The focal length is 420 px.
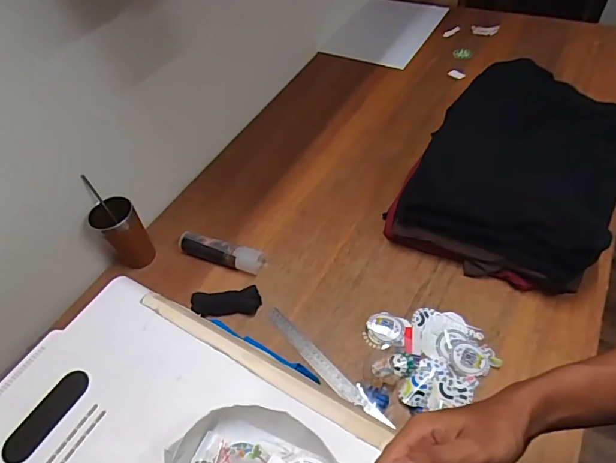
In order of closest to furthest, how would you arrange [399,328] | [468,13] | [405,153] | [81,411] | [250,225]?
[81,411] → [399,328] → [250,225] → [405,153] → [468,13]

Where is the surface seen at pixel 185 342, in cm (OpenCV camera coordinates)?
(-16.9, 15.3, 58.4)

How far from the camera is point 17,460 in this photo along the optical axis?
509mm

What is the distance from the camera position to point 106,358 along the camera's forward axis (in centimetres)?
57.7

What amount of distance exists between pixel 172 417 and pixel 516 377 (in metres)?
0.53

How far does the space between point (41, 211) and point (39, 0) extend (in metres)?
0.38

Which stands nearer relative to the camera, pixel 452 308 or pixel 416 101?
pixel 452 308

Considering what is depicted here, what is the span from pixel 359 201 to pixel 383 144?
21.4 centimetres

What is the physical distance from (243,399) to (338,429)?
123 millimetres

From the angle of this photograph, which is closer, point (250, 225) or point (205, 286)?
point (205, 286)

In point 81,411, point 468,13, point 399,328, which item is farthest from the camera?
point 468,13

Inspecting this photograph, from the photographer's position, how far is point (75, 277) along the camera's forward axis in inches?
33.55

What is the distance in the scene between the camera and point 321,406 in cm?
52.3

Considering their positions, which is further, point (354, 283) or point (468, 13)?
point (468, 13)

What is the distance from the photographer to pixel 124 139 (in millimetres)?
1051

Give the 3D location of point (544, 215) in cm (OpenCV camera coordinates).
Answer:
(40.7, -2.8, 73.2)

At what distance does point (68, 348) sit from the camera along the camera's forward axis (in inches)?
23.25

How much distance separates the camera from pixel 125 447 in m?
0.51

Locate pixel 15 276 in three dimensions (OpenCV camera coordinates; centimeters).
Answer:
(-54.9, 8.4, 79.8)

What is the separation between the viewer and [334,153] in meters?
1.07

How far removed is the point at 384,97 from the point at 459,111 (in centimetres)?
25.9

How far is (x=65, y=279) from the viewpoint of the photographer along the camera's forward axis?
844mm

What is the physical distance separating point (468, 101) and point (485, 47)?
504mm
